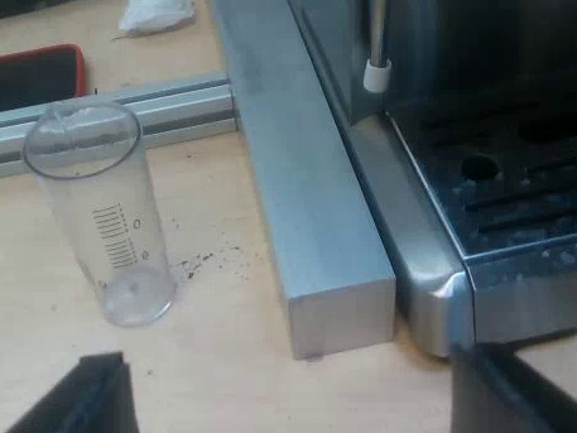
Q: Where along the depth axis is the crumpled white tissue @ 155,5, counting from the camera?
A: 59.0 centimeters
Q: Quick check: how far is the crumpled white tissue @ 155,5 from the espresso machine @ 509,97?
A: 29.5 centimeters
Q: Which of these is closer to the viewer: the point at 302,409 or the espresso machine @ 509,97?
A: the point at 302,409
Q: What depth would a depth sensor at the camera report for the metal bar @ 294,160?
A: 40.3 centimeters
